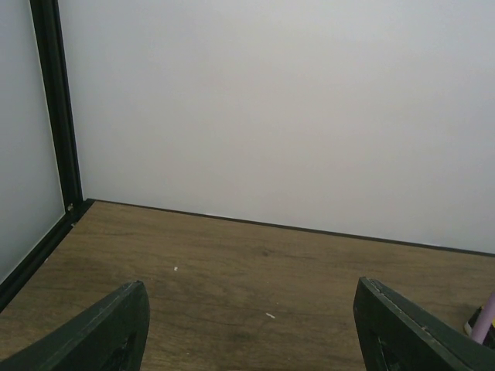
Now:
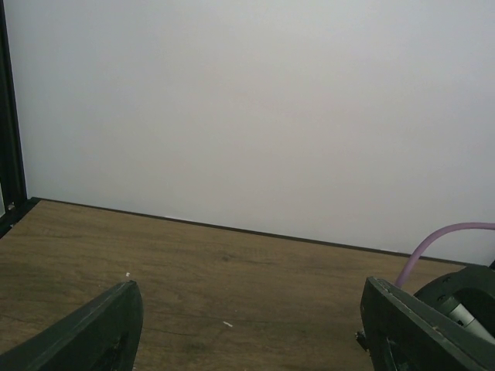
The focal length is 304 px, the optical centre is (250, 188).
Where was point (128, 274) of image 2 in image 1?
[175, 269]
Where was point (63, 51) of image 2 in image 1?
[111, 64]
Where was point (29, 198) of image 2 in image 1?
[84, 199]
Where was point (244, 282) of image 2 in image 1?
[284, 276]
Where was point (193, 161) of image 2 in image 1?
[232, 160]
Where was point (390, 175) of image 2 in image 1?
[431, 168]
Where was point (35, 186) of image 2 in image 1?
[89, 188]
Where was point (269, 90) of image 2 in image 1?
[304, 89]
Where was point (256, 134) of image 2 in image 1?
[292, 132]
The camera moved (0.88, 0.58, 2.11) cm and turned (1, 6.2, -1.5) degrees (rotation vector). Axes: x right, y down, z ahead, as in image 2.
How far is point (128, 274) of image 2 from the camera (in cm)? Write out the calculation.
In image 1: (175, 269)
Lens distortion: small
With the camera's turn undone = (175, 269) rotated by (-1, -6.2, 1.5) degrees = (136, 275)
Disparity in x = 136 - 128 = 8 px, too small to triangulate
Depth ≈ 49.4 cm
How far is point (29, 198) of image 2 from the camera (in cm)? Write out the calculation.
In image 1: (84, 199)
Lens distortion: small
With the camera's turn undone = (84, 199) rotated by (-1, -6.2, 1.5) degrees = (38, 200)
Disparity in x = 38 - 29 = 9 px, too small to triangulate
Depth ≈ 62.8 cm
